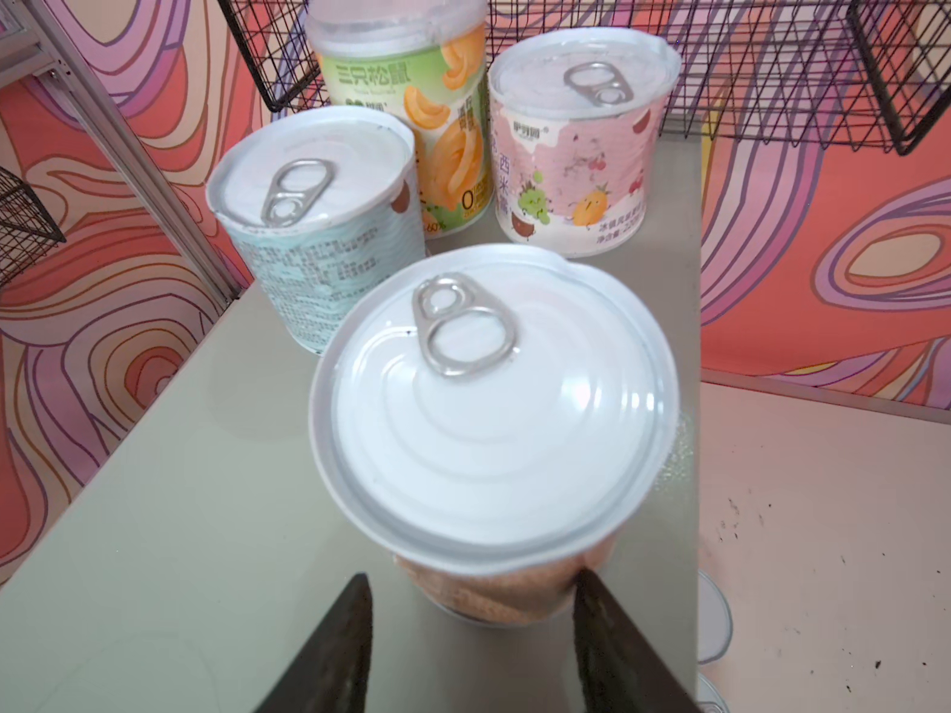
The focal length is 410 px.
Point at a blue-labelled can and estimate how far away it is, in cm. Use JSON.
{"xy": [313, 200], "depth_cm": 13.7}
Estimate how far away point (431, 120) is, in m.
0.172
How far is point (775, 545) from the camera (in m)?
0.427
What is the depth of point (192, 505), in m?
0.144
